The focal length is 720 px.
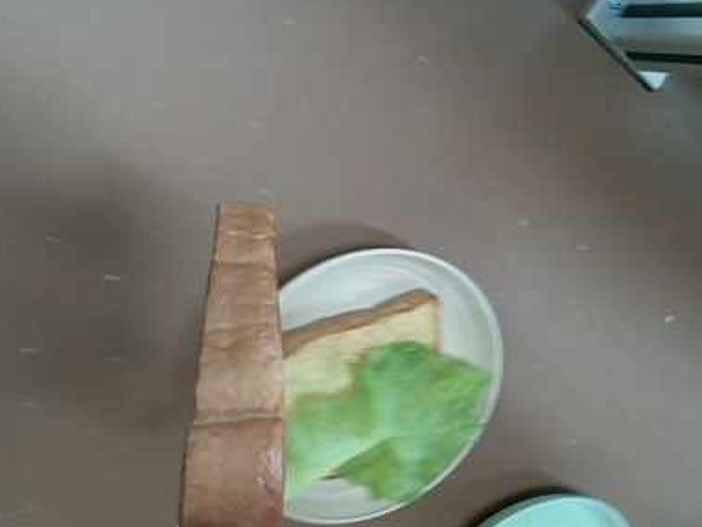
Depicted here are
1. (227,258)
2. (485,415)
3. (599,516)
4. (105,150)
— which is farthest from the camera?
(599,516)

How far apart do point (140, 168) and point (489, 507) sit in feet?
1.299

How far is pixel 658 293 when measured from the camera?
0.592 meters

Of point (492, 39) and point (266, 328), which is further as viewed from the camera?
point (492, 39)

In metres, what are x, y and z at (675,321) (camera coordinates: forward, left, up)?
(0.609, -0.262, -0.048)

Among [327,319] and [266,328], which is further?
[327,319]

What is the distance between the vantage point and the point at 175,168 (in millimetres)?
403

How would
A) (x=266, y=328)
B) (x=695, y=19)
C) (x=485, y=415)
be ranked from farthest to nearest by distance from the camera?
(x=485, y=415)
(x=695, y=19)
(x=266, y=328)

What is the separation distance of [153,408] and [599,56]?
374 millimetres

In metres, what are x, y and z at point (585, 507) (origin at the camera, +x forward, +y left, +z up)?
(0.611, -0.193, -0.204)

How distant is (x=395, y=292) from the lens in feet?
1.581

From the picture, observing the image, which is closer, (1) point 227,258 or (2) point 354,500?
(1) point 227,258

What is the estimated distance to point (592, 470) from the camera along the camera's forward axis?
24.71 inches

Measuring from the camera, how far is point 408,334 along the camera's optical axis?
0.492 meters

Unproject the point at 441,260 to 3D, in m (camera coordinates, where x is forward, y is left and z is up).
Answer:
(0.497, -0.060, 0.002)

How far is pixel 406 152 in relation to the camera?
461 millimetres

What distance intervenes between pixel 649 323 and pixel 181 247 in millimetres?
388

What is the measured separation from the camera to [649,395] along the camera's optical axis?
625mm

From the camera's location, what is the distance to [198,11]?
38.2 cm

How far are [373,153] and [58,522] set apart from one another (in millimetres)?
311

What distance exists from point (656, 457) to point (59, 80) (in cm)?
58.1

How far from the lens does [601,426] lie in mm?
615

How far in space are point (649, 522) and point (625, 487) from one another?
0.201 feet
